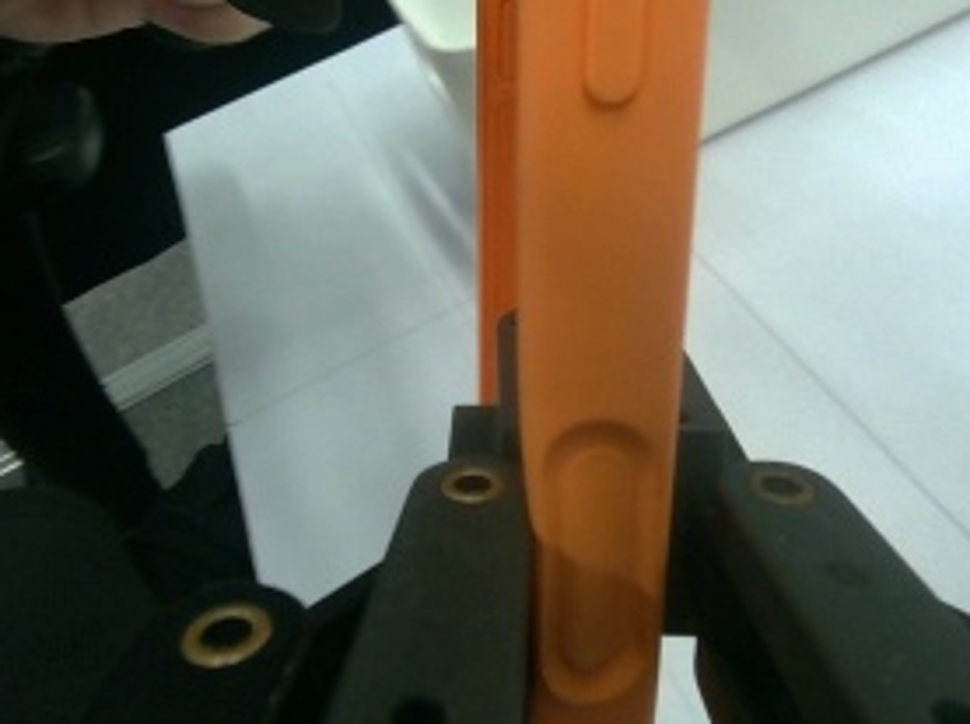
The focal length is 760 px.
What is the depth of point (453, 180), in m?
0.376
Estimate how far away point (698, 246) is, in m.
0.306
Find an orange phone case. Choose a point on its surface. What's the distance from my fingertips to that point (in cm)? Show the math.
Where the fingertips would meet: pixel (566, 372), depth ≈ 11.2 cm
Orange phone case: pixel (607, 12), depth ≈ 5.4 cm
Ahead = object depth - fingertip depth = 5.4 - 11.2 = -5.8 cm
Right of the fingertips ≈ -0.2 cm
Down from the fingertips ≈ -2.9 cm
Distance = sqrt(ahead^2 + right^2 + down^2) = sqrt((-5.8)^2 + (-0.2)^2 + (-2.9)^2) = 6.5 cm
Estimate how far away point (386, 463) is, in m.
0.282
